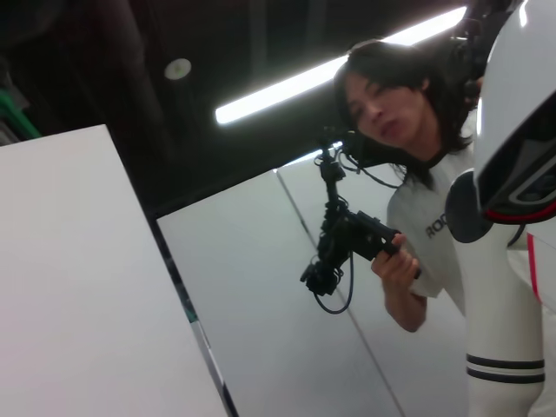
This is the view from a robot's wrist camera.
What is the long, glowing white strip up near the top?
It is a ceiling light.
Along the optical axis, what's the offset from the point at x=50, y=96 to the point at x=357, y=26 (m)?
0.84 m
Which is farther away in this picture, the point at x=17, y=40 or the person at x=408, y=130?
the point at x=17, y=40
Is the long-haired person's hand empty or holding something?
Holding a black device
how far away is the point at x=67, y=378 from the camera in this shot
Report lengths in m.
0.84 m
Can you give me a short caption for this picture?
A long-haired person in a white T-shirt handles a black mechanical device beside a shiny white machine.
